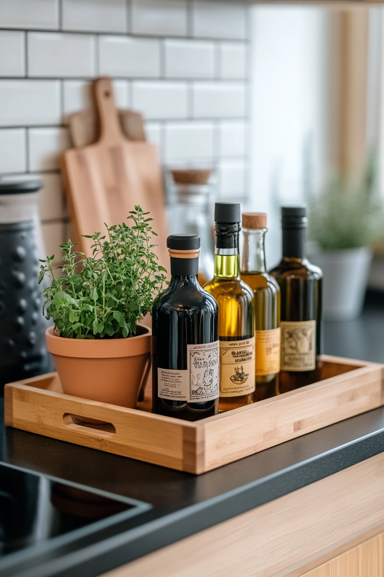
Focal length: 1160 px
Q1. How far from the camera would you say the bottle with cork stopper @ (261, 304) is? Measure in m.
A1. 1.430

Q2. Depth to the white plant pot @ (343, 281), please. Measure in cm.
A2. 218.6

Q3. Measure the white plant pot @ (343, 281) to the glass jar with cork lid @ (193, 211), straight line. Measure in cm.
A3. 43.1

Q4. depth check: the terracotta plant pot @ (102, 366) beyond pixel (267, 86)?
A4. No.

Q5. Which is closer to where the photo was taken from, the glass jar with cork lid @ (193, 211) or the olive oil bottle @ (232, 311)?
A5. olive oil bottle

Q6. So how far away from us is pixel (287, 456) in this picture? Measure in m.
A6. 1.303

